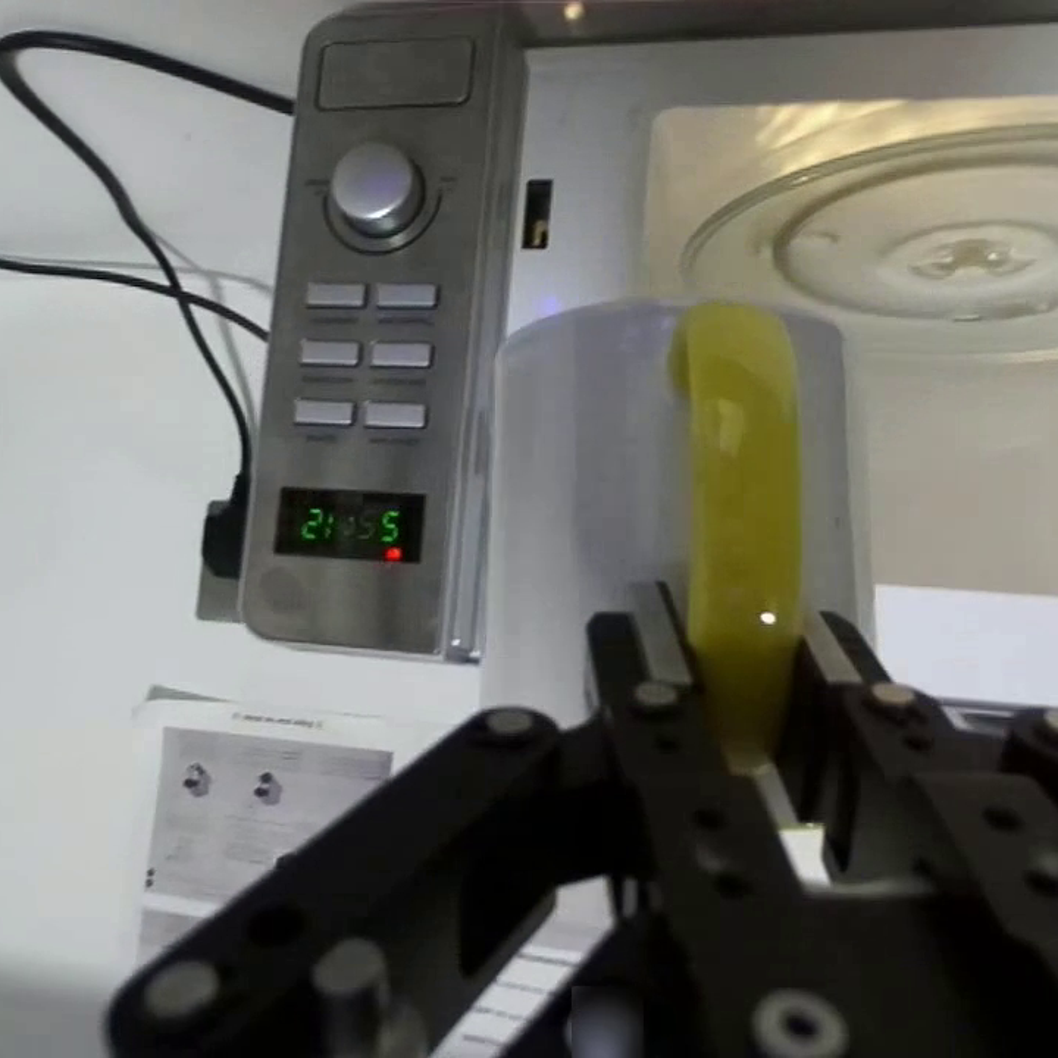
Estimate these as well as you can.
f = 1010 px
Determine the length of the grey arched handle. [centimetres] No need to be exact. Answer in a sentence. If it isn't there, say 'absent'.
absent
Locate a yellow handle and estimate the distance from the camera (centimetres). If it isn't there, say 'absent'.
(745, 469), 15cm
